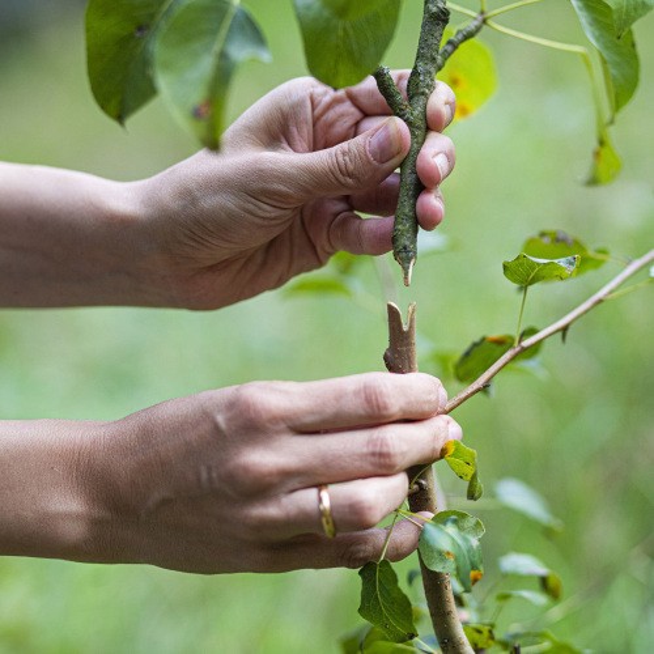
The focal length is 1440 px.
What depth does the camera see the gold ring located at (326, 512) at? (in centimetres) It's roughly 55.6 cm from the lens.
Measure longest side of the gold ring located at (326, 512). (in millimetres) Around 20 mm, longest side.
